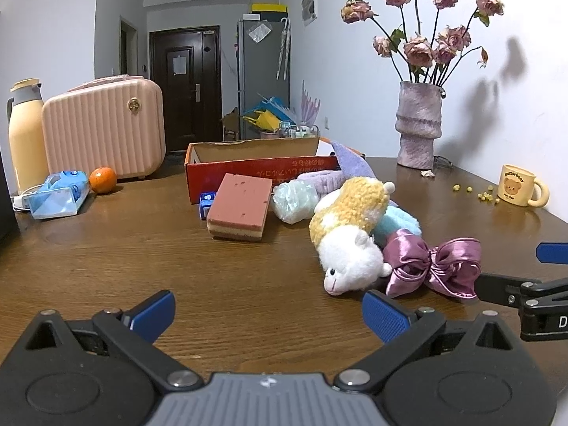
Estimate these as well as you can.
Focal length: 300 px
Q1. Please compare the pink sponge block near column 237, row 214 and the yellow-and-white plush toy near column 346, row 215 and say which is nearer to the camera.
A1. The yellow-and-white plush toy

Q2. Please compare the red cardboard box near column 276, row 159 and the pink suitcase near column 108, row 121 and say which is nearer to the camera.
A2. The red cardboard box

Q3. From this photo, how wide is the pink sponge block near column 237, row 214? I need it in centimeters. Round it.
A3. 7 centimeters

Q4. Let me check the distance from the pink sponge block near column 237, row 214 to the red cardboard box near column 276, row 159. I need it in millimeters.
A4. 165 millimeters

